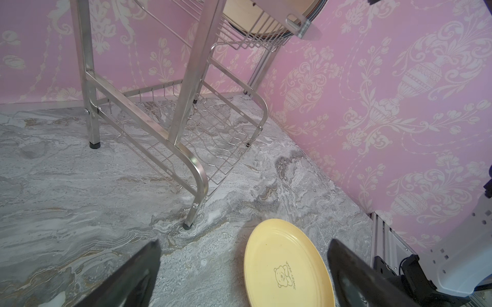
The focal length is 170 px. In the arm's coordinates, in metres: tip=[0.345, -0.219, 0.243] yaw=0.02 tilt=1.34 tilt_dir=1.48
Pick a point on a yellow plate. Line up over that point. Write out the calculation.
Yellow plate: at (286, 273)
Where the gripper would land: below the picture
Gap right in the picture ≈ 0.215 m
Gap up in the picture ≈ 0.071 m
Picture right, in the arm's axes = (cos(yaw), sin(yaw)) = (cos(0.02), sin(0.02)) = (1.000, 0.020)
Picture up, in the arm's axes = (-sin(yaw), cos(yaw)) = (-0.020, 1.000)
Move = gap right × picture right + gap up × picture up = 0.215 × (1.000, 0.020) + 0.071 × (-0.020, 1.000) = (0.214, 0.075) m
Goal = tip + move = (0.345, -0.219) + (0.214, 0.075) = (0.559, -0.144) m
Distance to move = √(0.214² + 0.075²) = 0.227 m
Lined up to begin with (within 0.02 m)? 0.227 ≥ 0.02, so no
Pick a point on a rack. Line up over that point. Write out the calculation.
Rack: at (190, 132)
Where the gripper would land: below the picture
Gap right in the picture ≈ -0.046 m
Gap up in the picture ≈ 0.355 m
Picture right, in the arm's axes = (cos(yaw), sin(yaw)) = (cos(0.02), sin(0.02)) = (1.000, 0.020)
Picture up, in the arm's axes = (-sin(yaw), cos(yaw)) = (-0.020, 1.000)
Move = gap right × picture right + gap up × picture up = -0.046 × (1.000, 0.020) + 0.355 × (-0.020, 1.000) = (-0.053, 0.354) m
Goal = tip + move = (0.345, -0.219) + (-0.053, 0.354) = (0.292, 0.135) m
Distance to move = √((-0.053)² + 0.354²) = 0.358 m
Lined up to begin with (within 0.02 m)? 0.358 ≥ 0.02, so no
